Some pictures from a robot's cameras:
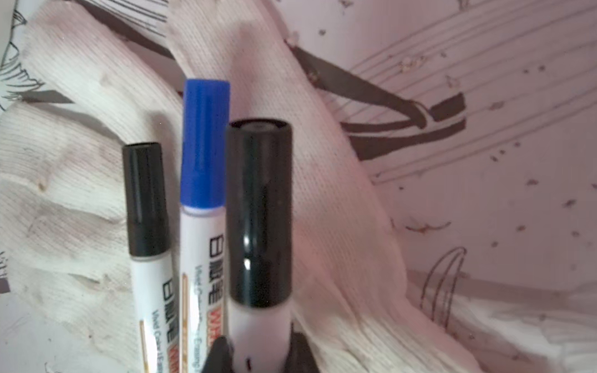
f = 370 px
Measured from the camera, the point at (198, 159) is 103 mm away.
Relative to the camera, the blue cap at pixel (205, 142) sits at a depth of 102 mm.
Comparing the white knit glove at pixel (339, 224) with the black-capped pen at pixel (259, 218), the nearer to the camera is the black-capped pen.
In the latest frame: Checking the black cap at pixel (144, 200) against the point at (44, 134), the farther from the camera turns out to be the point at (44, 134).
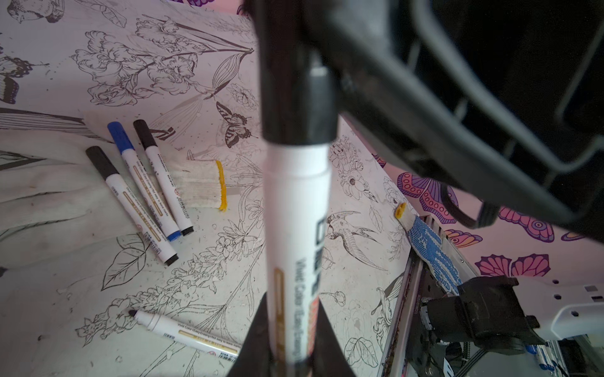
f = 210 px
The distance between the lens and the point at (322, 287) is 312 mm.
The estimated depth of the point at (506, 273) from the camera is 575 mm.
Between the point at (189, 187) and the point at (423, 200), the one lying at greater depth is the point at (423, 200).
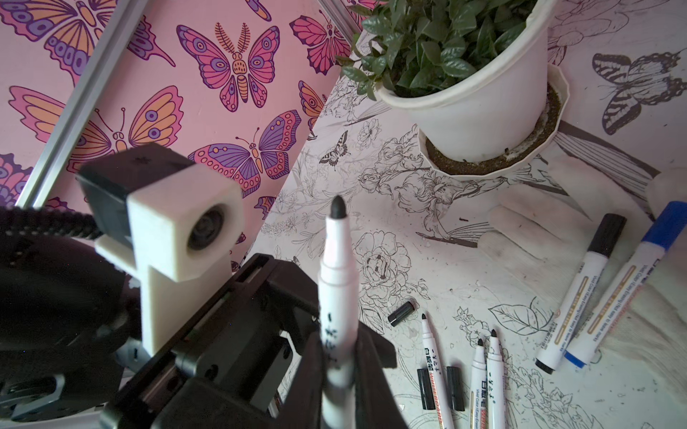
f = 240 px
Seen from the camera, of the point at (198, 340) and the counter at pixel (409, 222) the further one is the counter at pixel (409, 222).
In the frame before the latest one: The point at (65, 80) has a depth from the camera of 248 mm.
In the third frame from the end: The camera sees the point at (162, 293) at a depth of 125 mm.
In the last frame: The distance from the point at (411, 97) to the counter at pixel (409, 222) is 166 mm.
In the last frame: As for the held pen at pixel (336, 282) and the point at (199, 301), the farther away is the point at (199, 301).
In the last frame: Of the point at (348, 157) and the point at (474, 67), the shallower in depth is the point at (474, 67).
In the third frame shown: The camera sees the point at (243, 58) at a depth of 552 mm.
